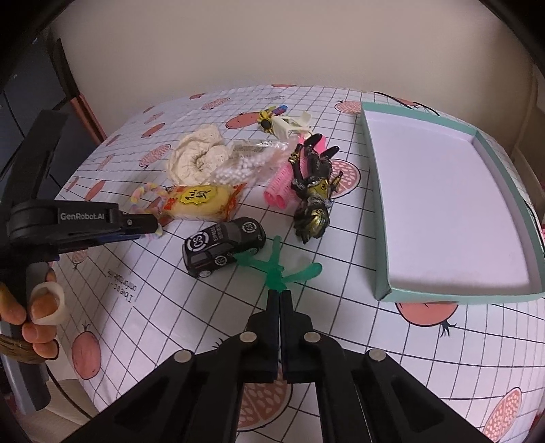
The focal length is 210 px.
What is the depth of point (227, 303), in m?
0.15
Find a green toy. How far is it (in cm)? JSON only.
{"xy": [275, 282], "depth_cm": 15.7}
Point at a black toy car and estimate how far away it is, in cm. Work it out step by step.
Location: (208, 249)
Edges: (184, 263), (261, 225)
Apparent size = sqrt((261 - 184)^2 + (263 - 225)^2) = 86 px
Physical size: about 6.9 cm
Depth = focal length * physical size / apparent size = 210 * 6.9 / 86 = 16.8 cm
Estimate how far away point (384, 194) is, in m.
0.18
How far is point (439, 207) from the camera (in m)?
0.17
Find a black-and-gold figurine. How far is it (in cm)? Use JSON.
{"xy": [315, 189], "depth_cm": 16.6}
